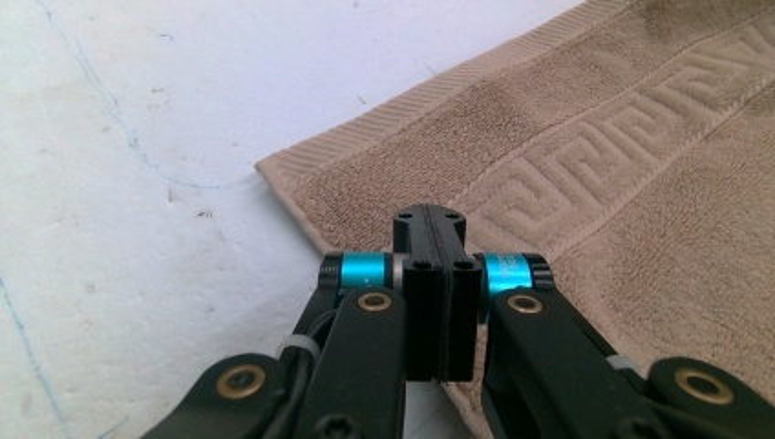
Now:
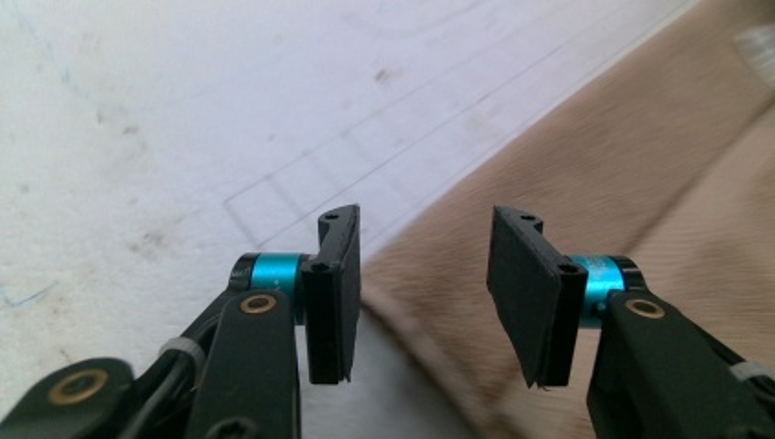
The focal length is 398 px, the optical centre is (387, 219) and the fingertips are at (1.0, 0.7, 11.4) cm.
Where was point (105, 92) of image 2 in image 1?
[176, 162]
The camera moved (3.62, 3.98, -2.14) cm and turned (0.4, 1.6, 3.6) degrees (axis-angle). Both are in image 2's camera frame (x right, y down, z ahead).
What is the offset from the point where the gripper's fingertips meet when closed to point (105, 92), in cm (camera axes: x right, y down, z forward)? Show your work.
Same point in image 1: (176, 162)
Lens distortion: small
Corrected for the turn = (176, 162) rotated by (-0.4, -1.6, -3.6) degrees = (159, 178)
Disparity in y = 178 − 92 = 86 px
Pixels from centre = 178 − 219 = -41 px
Depth = (focal length × move down − pixels from centre × move ahead) ÷ disparity = (398 × 3.98 − (-41) × (-2.14)) ÷ 86 = (1584.04 − 87.74) ÷ 86 = 1496.3 ÷ 86 = 17.4 cm
Right of the camera ≈ -12.5 cm
Down from the camera ≈ -5.6 cm
Offset = (right, down, depth) − fingertips = (-12.5, -5.6, 17.4) − (1.0, 0.7, 11.4) = (-13.5, -6.3, 6.0) cm
Would the fingertips close on that exact spot? no
